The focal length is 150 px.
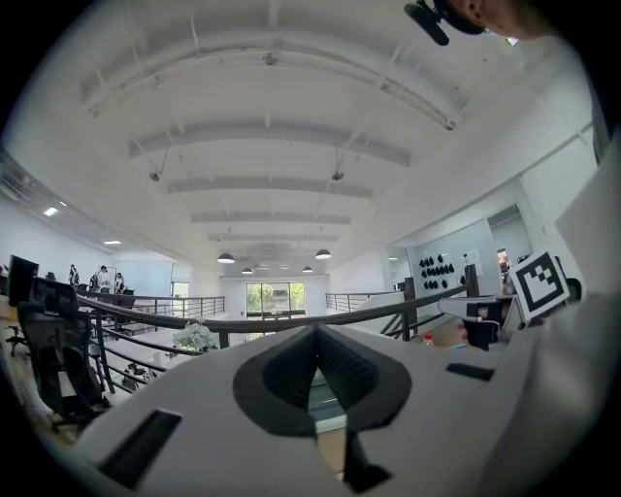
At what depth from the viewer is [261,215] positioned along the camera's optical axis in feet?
14.891

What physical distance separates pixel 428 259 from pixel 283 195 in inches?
186.25

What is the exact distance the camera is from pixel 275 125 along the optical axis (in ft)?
6.124

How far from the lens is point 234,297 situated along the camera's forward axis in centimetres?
620.6

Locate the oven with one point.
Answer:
(326, 401)

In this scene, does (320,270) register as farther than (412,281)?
Yes

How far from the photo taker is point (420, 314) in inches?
150.29

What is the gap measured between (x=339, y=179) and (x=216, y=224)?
14.689 ft

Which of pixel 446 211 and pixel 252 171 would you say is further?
pixel 252 171

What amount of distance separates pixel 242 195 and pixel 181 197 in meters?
1.762

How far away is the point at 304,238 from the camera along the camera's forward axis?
19.314 feet

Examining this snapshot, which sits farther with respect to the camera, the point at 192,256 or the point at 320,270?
the point at 320,270

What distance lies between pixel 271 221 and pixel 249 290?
3.678 metres

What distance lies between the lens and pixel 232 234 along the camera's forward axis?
5.210 meters

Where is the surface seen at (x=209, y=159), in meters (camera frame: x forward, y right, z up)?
(2.294, -2.088, 1.837)

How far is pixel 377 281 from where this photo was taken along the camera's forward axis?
4.074m

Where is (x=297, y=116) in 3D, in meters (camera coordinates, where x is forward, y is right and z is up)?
(1.754, -0.236, 2.035)

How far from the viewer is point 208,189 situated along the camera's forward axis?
290.6 centimetres
